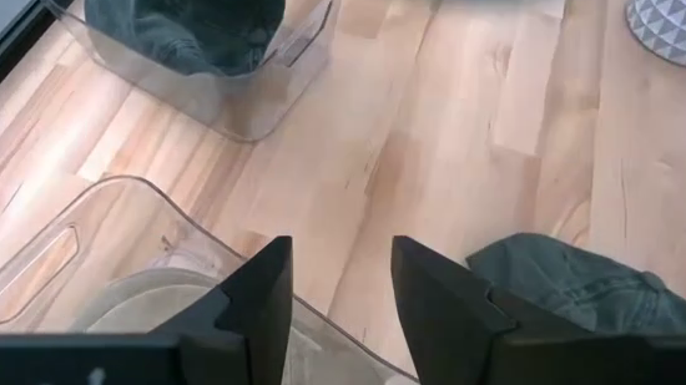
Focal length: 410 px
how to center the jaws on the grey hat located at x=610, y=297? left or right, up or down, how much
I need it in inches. The offset is 8.0 inches right and 4.5 inches down.
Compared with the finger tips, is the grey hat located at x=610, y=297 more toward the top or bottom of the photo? The grey hat located at x=610, y=297 is closer to the bottom edge than the finger tips.
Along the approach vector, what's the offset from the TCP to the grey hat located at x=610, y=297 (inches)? 5.6 inches or so.
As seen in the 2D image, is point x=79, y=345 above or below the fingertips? In the 2D image, point x=79, y=345 is below the fingertips.
